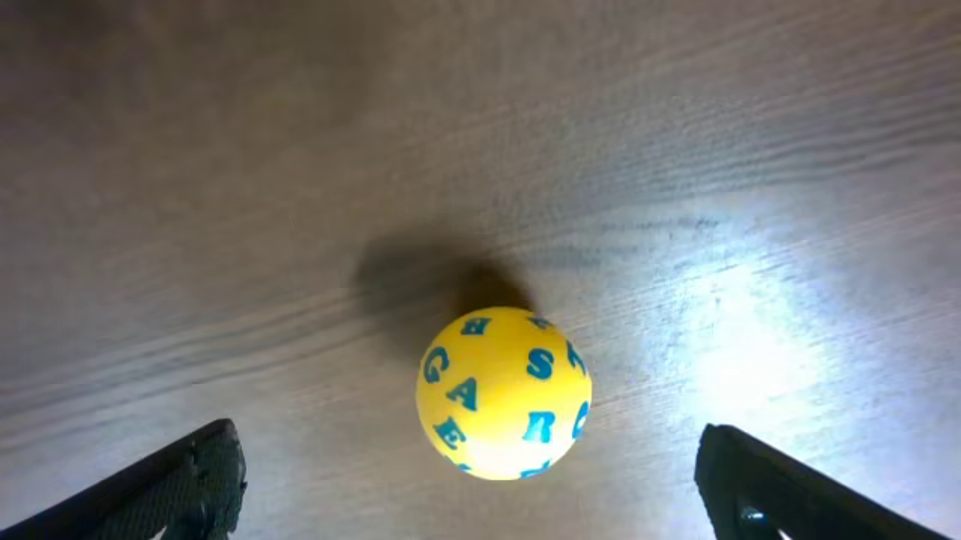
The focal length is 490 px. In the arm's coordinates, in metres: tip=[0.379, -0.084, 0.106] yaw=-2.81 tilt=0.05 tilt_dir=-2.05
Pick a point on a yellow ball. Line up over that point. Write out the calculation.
Yellow ball: pixel (502, 377)
Where the gripper would land: (468, 244)
Gap right in the picture ≈ 0.010 m
Gap up in the picture ≈ -0.027 m
Picture right, in the arm's axes = (cos(yaw), sin(yaw)) = (cos(-2.81), sin(-2.81)) = (-0.946, -0.326)
Picture up, in the arm's axes = (-sin(yaw), cos(yaw)) = (0.326, -0.946)
Move = gap right × picture right + gap up × picture up = 0.010 × (-0.946, -0.326) + (-0.027) × (0.326, -0.946) = (-0.018, 0.022) m
Target = tip + move = (0.379, -0.084) + (-0.018, 0.022) = (0.361, -0.062) m
Length of the move = √((-0.018)² + 0.022²) = 0.028 m
Lined up already (within 0.02 m)? 0.028 ≥ 0.02, so no
